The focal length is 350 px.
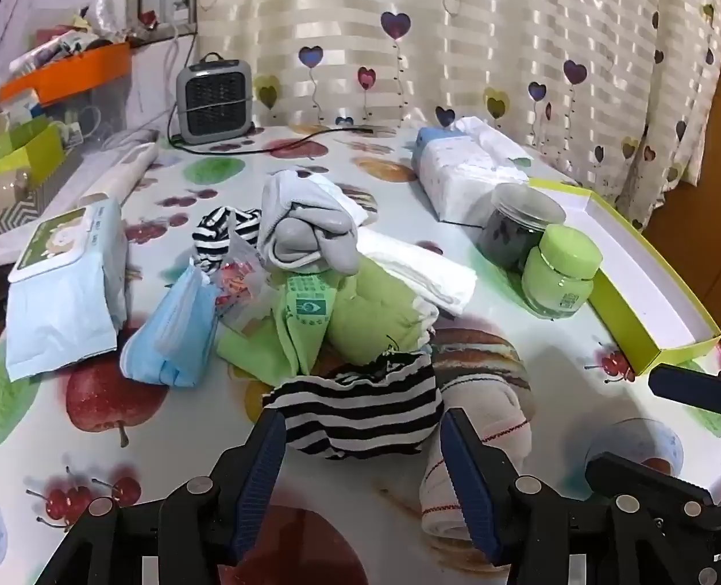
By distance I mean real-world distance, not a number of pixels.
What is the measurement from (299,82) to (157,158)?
0.313m

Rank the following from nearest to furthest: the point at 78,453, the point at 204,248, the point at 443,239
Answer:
1. the point at 78,453
2. the point at 204,248
3. the point at 443,239

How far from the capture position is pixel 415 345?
0.206 m

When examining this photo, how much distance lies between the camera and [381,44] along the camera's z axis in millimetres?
603

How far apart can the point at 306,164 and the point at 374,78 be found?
14.23 inches

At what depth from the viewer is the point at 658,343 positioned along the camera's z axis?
0.245 m

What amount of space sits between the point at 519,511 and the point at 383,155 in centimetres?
48.0

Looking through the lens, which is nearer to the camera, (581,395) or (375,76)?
(581,395)

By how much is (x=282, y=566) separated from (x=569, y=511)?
0.410 feet

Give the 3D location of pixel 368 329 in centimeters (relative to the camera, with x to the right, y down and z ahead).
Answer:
(0.5, 2.1, 19.8)

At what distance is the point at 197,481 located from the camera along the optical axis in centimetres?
7.3

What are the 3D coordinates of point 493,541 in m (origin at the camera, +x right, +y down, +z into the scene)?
(0.030, 0.054, 0.060)

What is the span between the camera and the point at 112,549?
0.046 meters

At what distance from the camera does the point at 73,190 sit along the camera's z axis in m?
0.393

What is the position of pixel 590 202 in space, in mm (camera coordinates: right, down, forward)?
(331, -138, 423)

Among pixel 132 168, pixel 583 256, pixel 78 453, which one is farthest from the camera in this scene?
pixel 132 168

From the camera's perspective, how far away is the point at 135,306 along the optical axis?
22.8cm

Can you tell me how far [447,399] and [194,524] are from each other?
0.123 m

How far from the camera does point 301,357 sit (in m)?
0.174

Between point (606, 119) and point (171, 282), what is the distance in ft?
3.432

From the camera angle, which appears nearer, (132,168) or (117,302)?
(117,302)

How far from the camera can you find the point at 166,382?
170 millimetres

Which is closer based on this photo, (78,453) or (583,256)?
(78,453)
